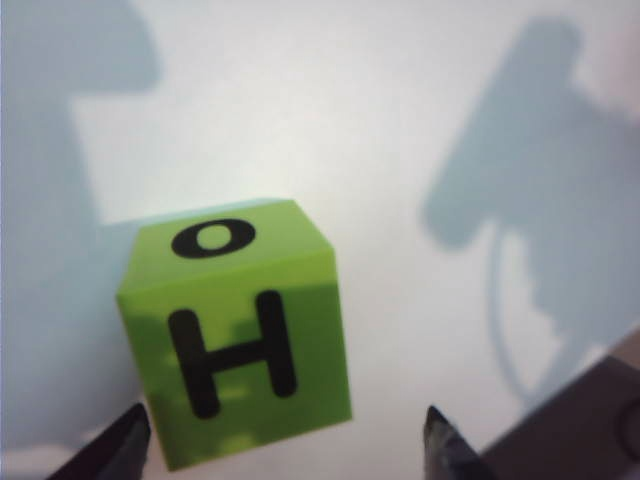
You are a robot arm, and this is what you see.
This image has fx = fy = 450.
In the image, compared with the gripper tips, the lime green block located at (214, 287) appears higher.
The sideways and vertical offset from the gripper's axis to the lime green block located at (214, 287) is 0.017 m left and 0.019 m up.
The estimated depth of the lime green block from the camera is 0.105 m.
